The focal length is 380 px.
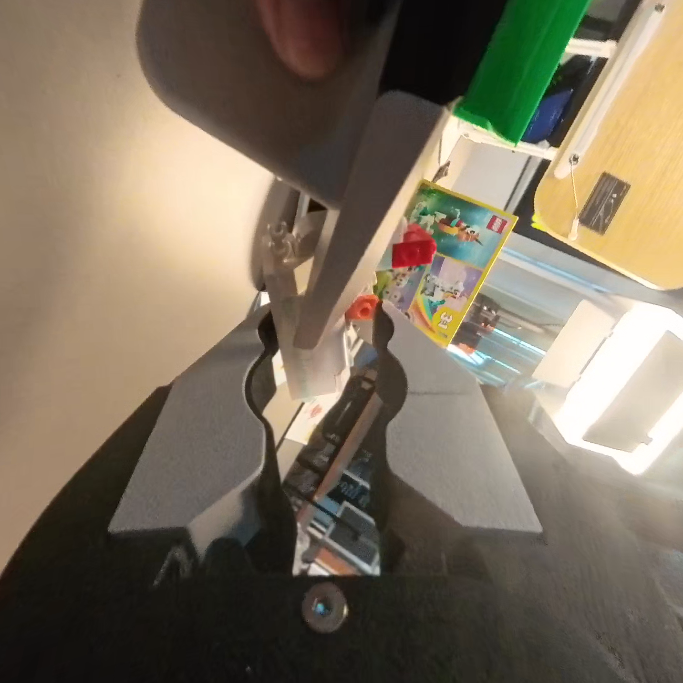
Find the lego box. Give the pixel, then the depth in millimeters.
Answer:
(454,260), 512 millimeters

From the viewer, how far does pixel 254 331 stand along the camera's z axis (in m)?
0.11

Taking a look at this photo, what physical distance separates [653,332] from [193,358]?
55.8 cm

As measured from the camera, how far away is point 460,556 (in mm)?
64

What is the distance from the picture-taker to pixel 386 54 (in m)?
0.07

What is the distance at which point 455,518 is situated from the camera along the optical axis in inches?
2.57

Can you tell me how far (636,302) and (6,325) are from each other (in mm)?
718

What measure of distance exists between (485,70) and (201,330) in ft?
1.35

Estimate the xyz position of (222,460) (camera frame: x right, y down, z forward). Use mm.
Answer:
(-24, 23, 74)

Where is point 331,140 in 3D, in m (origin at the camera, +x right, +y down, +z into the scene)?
(-0.003, -0.041, 0.078)

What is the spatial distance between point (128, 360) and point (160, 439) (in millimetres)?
145

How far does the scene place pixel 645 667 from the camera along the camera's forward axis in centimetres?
4.9

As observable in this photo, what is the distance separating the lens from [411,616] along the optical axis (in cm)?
5.0

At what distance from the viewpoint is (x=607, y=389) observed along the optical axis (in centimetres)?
54.8

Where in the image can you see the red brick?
(412, 252)

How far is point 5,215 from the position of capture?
0.391 feet
